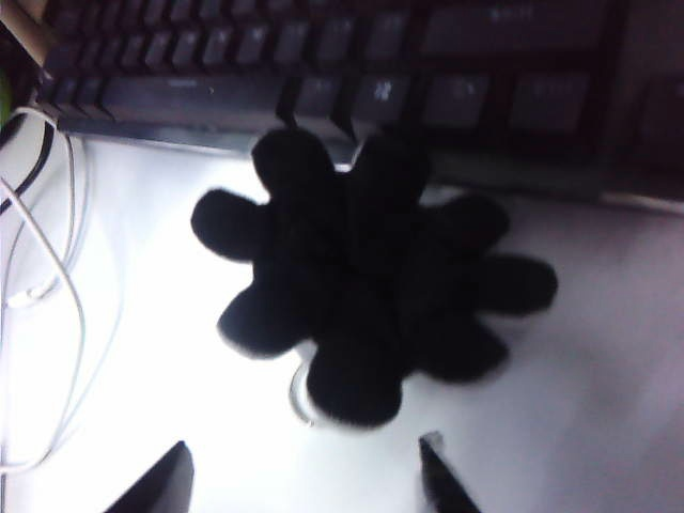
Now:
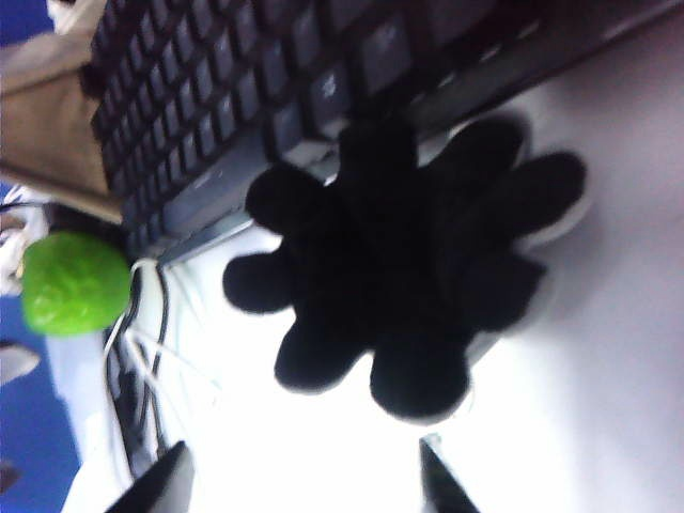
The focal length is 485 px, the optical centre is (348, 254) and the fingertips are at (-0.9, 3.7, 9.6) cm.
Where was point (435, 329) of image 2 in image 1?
[387, 354]
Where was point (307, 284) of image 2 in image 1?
[282, 253]
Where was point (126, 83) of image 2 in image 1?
out of view
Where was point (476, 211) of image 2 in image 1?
[457, 270]
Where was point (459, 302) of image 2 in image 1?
[417, 341]
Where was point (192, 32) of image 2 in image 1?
out of view
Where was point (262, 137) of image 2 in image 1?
[282, 87]
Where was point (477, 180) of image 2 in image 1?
[463, 244]
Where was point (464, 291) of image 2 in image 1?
[427, 334]
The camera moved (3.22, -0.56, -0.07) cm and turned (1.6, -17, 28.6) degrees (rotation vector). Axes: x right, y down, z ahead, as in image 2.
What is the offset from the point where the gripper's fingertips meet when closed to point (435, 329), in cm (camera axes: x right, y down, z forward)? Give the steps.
Same point in image 1: (387, 354)
Lens distortion: small
Without the rotation = (387, 354) rotated by (-1.6, 17, -28.6) degrees = (587, 306)
Shift in x = 587 - 435 = 152 px
Pixels from centre = 587 - 348 = 239 px
Depth = (focal length * move right - pixels from centre * move ahead) / shift = (485 * 3.22 - 239 * (-0.07)) / 152 = (1561.7 - (-16.73)) / 152 = 1578.43 / 152 = 10.4 cm
Right of the camera = (x - centre x) * depth / focal length = (435 - 348) * 10.4 / 485 = 1.9 cm
Down from the camera = (y - centre y) * depth / focal length = (329 - 254) * 10.4 / 485 = 1.6 cm
From the fingertips = (right, down, depth) - fingertips = (1.9, 1.6, 10.4) - (-0.9, 3.7, 9.6) = (2.8, -2.1, 0.8) cm
Between the fingers? no
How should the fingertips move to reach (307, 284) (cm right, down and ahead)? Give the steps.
Same point in image 1: (282, 253)
Lens distortion: small
Without the rotation = (282, 253) rotated by (-1.6, 17, -28.6) degrees = (432, 262)
Shift in x = 432 - 307 = 125 px
Pixels from centre = 432 - 348 = 84 px
Depth = (focal length * move right - pixels from centre * move ahead) / shift = (485 * 3.22 - 84 * (-0.07)) / 125 = (1561.7 - (-5.88)) / 125 = 1567.58 / 125 = 12.5 cm
Right of the camera = (x - centre x) * depth / focal length = (307 - 348) * 12.5 / 485 = -1.1 cm
Down from the camera = (y - centre y) * depth / focal length = (284 - 254) * 12.5 / 485 = 0.8 cm
From the fingertips = (right, down, depth) - fingertips = (-1.1, 0.8, 12.5) - (-0.9, 3.7, 9.6) = (-0.2, -2.9, 2.9) cm
Between the fingers? no
